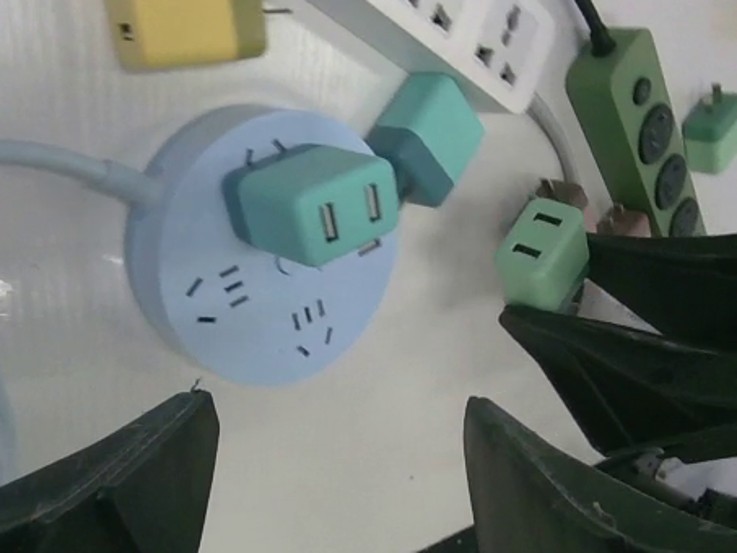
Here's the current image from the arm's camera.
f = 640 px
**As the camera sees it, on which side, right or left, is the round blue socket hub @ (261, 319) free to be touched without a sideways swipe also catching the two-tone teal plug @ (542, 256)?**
Left.

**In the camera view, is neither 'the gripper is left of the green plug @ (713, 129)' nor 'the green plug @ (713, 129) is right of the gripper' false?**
Yes.

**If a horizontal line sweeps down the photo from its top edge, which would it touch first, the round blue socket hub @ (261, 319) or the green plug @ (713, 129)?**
The green plug.

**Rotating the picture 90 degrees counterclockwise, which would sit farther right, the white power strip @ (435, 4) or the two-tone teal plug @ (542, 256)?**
The two-tone teal plug.

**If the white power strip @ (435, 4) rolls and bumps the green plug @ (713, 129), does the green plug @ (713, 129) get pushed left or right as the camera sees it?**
Right.

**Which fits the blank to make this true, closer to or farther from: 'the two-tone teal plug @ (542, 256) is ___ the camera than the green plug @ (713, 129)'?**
Closer to.

